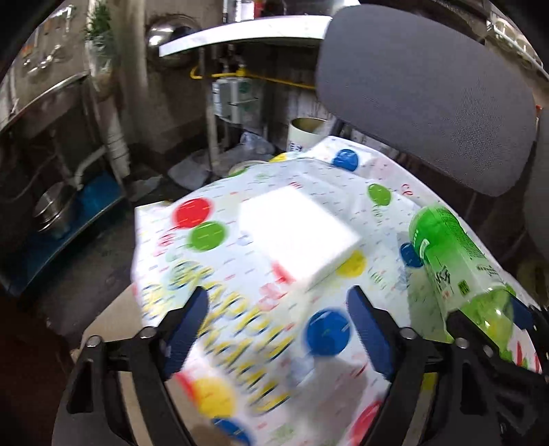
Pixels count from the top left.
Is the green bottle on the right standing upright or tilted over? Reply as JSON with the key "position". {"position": "tilted over"}
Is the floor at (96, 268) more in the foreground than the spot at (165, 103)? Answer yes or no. yes
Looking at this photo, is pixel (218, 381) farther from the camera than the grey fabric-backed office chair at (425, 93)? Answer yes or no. no
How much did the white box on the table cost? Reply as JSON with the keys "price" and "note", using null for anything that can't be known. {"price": null, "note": "The photo doesn't show what the box cost, so I can't tell."}
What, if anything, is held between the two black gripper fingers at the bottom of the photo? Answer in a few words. Nothing, they are empty.
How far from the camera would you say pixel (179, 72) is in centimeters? 72.3 centimeters from the camera.
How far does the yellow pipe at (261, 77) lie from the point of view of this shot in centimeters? About 70.5 centimeters.
